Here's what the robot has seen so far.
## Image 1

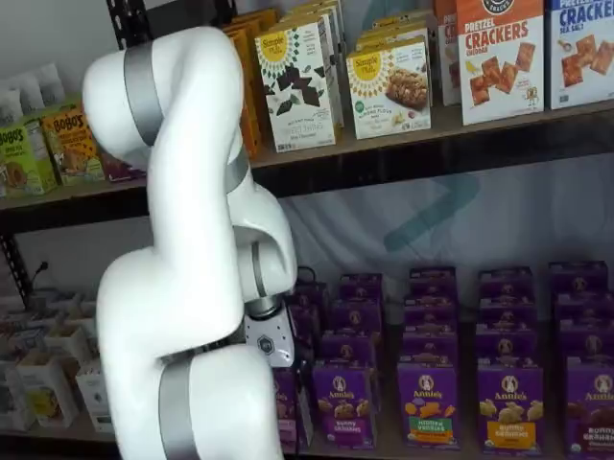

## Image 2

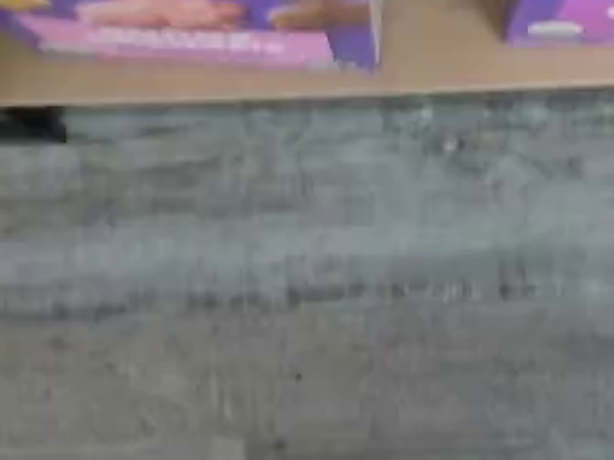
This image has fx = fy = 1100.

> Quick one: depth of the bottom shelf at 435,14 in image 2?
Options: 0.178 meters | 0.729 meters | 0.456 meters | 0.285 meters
0.456 meters
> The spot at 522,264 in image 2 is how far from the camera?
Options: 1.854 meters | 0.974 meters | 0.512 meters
0.512 meters
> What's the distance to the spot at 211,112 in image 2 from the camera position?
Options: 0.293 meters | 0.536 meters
0.536 meters
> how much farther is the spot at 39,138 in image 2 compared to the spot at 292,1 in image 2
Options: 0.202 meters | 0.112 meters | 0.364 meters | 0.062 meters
0.202 meters
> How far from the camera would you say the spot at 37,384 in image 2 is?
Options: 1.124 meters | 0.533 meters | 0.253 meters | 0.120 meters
0.533 meters
